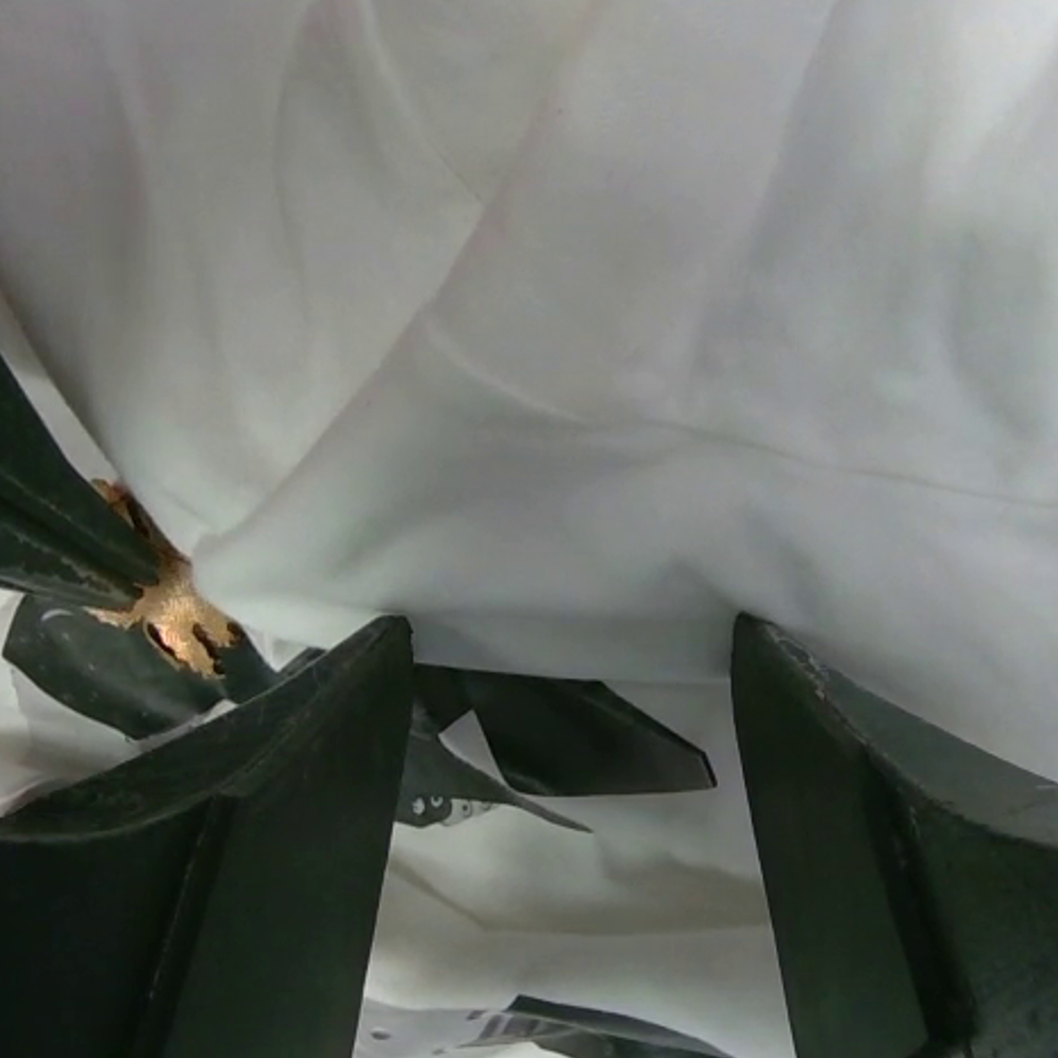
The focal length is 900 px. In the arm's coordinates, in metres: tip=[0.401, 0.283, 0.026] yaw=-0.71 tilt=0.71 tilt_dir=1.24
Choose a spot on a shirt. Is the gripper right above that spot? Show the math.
Shirt: pixel (698, 380)
Where the gripper would land: (570, 637)
Gap right in the image ≈ 0.022 m
Gap up in the image ≈ 0.044 m
Image right, in the arm's axes = (cos(yaw), sin(yaw)) = (cos(-0.71), sin(-0.71)) = (0.758, -0.652)
Image up, in the arm's axes = (-sin(yaw), cos(yaw)) = (0.652, 0.758)
Move = gap right · image right + gap up · image up = 0.022 · (0.758, -0.652) + 0.044 · (0.652, 0.758) = (0.045, 0.019) m
Goal = tip + move = (0.401, 0.283) + (0.045, 0.019) = (0.446, 0.302) m
Length of the move = √(0.045² + 0.019²) = 0.049 m
Lined up (within 0.02 m)? 0.049 ≥ 0.02, so no
